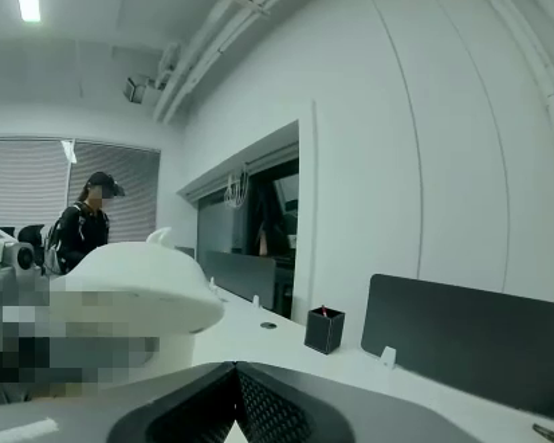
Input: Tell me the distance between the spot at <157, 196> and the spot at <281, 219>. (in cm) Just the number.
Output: 167.0
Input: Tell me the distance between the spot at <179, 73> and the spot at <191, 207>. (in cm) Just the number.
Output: 159.5
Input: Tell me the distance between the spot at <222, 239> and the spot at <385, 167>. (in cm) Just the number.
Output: 172.9
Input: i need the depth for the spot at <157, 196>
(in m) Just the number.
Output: 2.277
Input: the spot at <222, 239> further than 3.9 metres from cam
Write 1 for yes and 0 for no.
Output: 0
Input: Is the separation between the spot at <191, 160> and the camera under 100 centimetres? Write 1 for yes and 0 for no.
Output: 0
